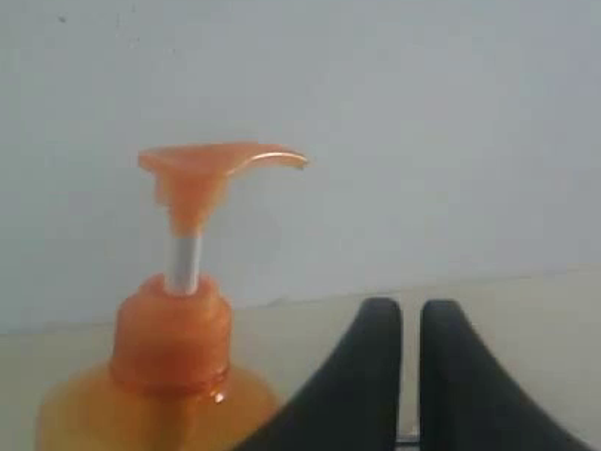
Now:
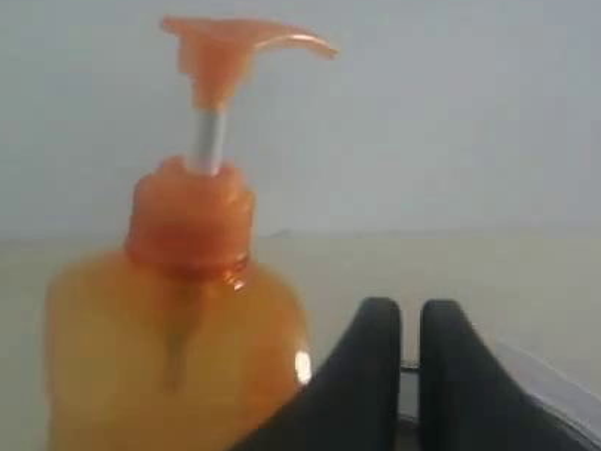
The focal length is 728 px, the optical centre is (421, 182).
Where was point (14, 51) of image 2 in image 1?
[5, 147]
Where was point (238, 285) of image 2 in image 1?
[219, 398]
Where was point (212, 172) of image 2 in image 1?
[191, 291]
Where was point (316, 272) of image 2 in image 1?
[314, 339]
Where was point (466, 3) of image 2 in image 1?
[444, 66]
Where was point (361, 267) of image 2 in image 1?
hidden
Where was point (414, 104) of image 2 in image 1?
[400, 165]
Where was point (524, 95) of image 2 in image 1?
[508, 148]
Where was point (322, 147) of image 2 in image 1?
[313, 214]
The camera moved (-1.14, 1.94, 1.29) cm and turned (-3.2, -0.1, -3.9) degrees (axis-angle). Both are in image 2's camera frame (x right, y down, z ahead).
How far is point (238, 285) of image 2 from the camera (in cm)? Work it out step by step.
In image 1: (219, 398)
Lens distortion: small
Without the rotation = (219, 398) rotated by (3.2, 0.1, 3.9) degrees = (211, 340)
Disparity in y = 340 - 285 = 55 px
Pixels from centre = 340 - 182 = 158 px
Depth = (focal length · move down - pixels from centre · move ahead) / disparity = (728 · 1.94 - 158 · 1.29) / 55 = (1412.32 - 203.82) / 55 = 1208.5 / 55 = 22.0 cm
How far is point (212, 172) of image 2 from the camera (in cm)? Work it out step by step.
In image 1: (191, 291)
Lens distortion: small
Without the rotation = (191, 291) rotated by (3.2, 0.1, 3.9) degrees = (188, 234)
Disparity in y = 234 - 172 = 62 px
Pixels from centre = 234 - 182 = 52 px
Depth = (focal length · move down - pixels from centre · move ahead) / disparity = (728 · 1.94 - 52 · 1.29) / 62 = (1412.32 - 67.08) / 62 = 1345.24 / 62 = 21.7 cm
